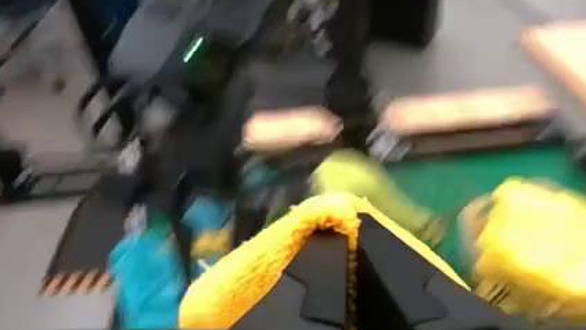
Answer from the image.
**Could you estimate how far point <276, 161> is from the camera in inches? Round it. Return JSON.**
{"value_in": 31}

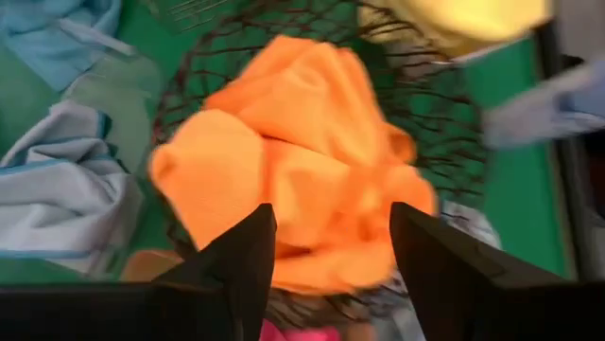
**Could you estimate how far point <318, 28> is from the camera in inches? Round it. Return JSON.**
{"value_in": 15}

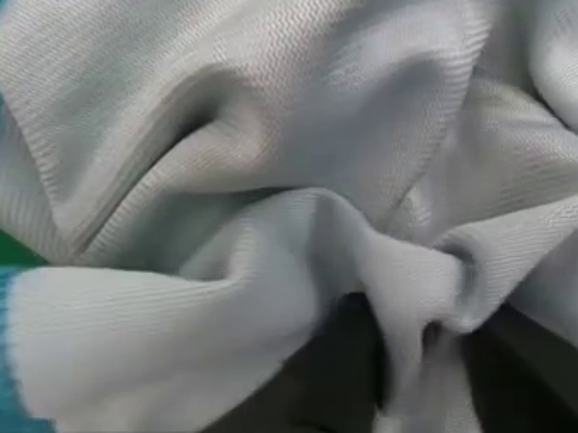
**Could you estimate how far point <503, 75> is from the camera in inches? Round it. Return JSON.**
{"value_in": 4}

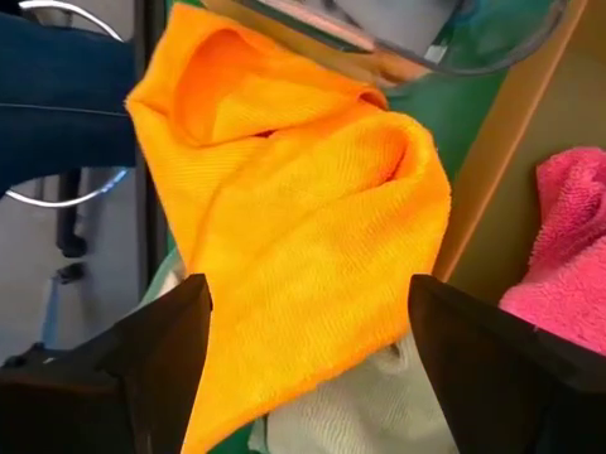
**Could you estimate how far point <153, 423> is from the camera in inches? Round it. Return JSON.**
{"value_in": 3}

